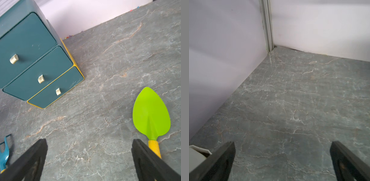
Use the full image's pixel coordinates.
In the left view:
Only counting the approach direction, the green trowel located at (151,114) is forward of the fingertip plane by 5 inches.
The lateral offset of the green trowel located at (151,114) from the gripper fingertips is 6 inches right.
